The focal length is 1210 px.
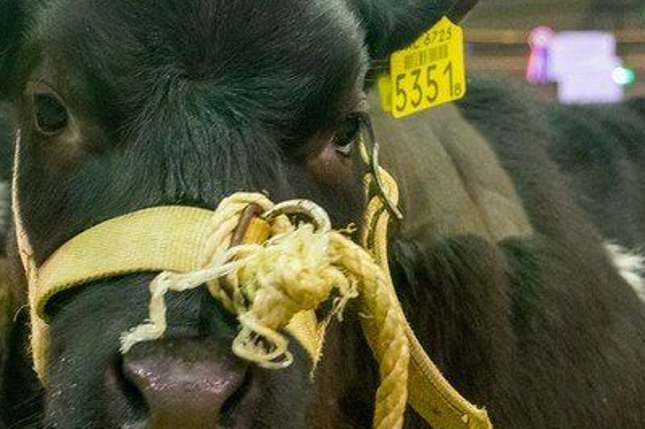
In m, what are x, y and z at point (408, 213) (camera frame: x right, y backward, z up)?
(0.15, -2.08, 0.00)

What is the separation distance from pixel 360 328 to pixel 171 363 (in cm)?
62

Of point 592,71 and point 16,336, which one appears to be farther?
point 592,71

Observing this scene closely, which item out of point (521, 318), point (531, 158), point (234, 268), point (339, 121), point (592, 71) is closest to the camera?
point (234, 268)

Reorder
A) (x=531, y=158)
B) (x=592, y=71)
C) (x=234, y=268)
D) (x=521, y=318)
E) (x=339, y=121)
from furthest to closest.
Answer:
(x=592, y=71) → (x=531, y=158) → (x=521, y=318) → (x=339, y=121) → (x=234, y=268)

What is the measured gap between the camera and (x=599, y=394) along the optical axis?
7.12 feet

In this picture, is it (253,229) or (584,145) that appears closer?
(253,229)

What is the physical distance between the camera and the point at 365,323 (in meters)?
1.61

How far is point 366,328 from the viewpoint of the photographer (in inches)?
63.3

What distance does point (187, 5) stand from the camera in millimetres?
1629

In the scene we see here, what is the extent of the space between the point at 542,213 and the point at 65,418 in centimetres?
118

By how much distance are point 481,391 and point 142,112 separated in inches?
31.4

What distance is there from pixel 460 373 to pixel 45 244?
0.73 meters

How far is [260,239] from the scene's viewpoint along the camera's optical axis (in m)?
1.43

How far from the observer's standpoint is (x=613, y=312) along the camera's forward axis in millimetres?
2310

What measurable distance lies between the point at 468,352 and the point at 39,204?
752 millimetres

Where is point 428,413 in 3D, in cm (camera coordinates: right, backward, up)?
(16, -185, -30)

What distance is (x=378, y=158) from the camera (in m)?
1.96

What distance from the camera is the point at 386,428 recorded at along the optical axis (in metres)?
1.62

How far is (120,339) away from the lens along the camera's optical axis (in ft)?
4.52

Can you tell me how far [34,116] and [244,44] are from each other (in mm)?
378

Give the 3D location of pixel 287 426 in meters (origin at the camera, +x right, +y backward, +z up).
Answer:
(-0.04, -1.42, -0.25)

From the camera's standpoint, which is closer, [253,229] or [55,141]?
[253,229]
